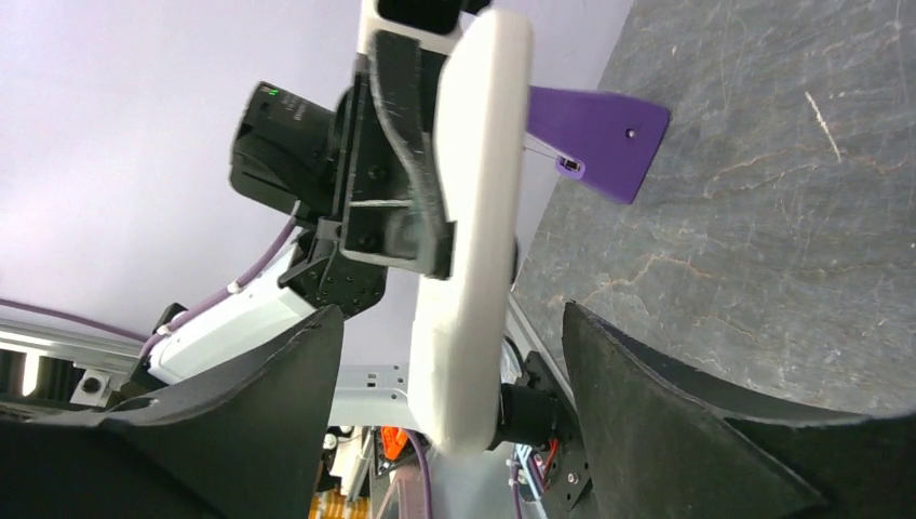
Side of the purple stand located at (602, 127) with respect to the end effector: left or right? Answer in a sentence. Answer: In the photo, the purple stand located at (602, 127) is found to the right of the gripper.
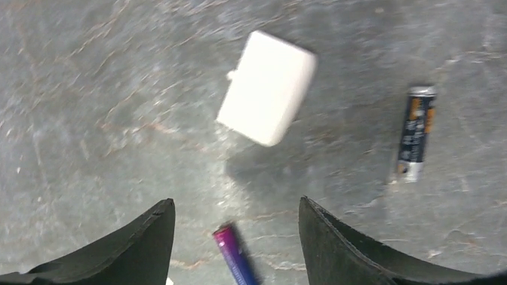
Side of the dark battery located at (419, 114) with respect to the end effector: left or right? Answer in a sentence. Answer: In the photo, the dark battery located at (419, 114) is found to the right of the gripper.
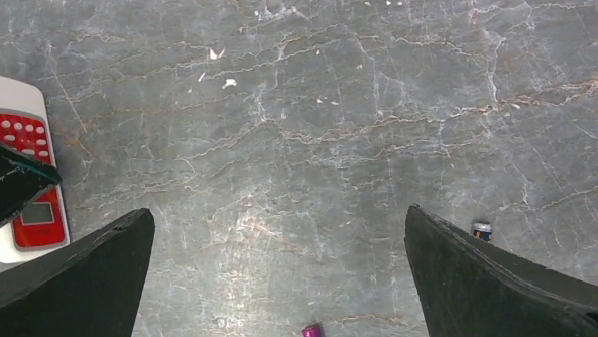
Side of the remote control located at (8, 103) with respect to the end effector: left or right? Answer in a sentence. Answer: In the photo, the remote control located at (8, 103) is found to the left of the gripper.
